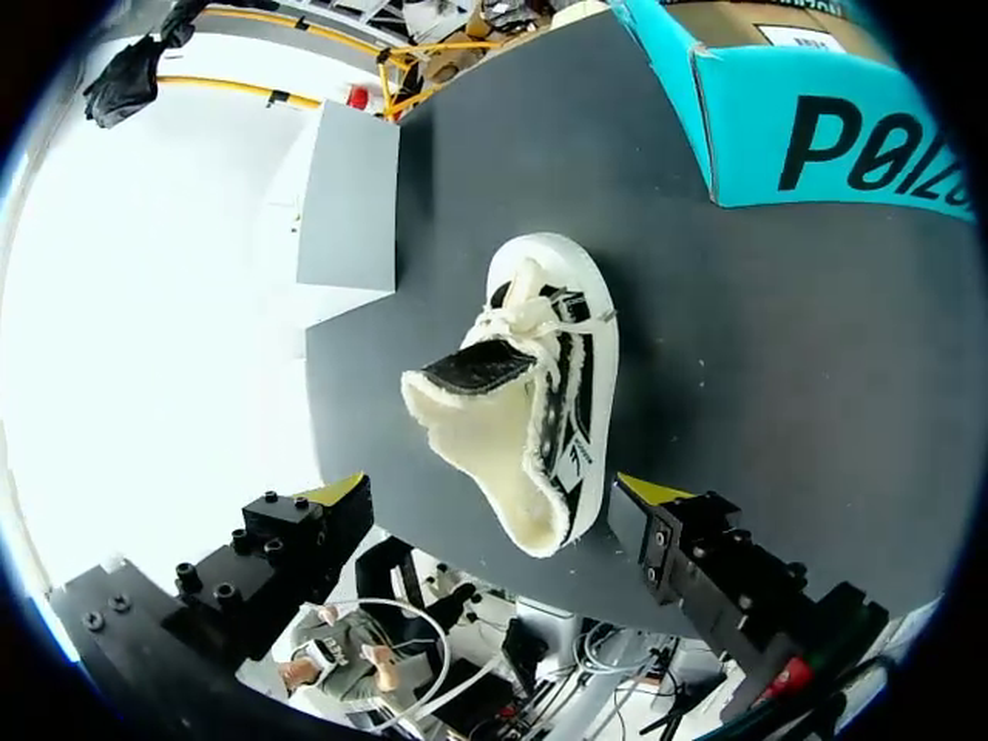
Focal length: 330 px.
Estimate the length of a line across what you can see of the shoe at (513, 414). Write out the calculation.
Physical size: about 15.4 cm
Endpoints: (456, 466), (617, 324)
Size in the image = sqrt((617 - 456)^2 + (466 - 324)^2) = 215 px
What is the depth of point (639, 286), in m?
0.224
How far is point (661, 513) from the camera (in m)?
0.075
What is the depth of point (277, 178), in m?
0.456
